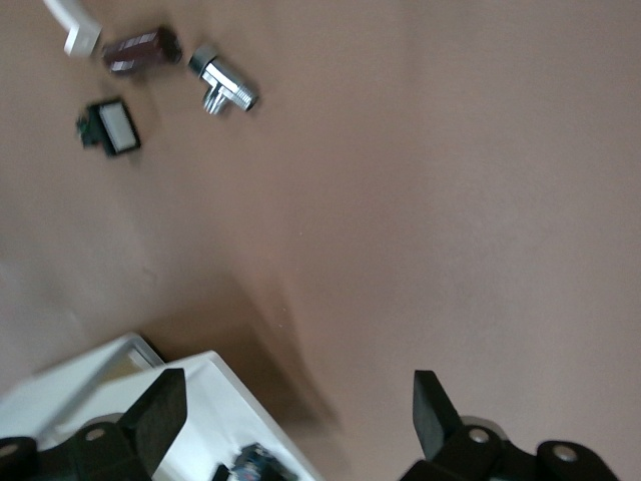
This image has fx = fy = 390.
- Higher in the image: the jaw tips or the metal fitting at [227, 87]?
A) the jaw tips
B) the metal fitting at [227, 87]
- B
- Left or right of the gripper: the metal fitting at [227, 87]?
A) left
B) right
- A
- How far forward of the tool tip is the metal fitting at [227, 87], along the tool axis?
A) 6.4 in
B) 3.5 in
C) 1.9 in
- A
